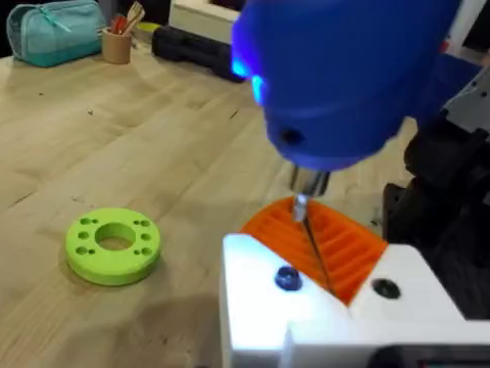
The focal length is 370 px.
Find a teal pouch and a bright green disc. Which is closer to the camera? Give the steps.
Teal pouch: pixel (53, 29), depth ≈ 67.0 cm
Bright green disc: pixel (108, 267), depth ≈ 32.1 cm
Comparison: 32.1 < 67.0
Closer: bright green disc
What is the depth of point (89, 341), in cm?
28.4
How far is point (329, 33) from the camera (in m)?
0.079
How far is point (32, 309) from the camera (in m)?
0.295
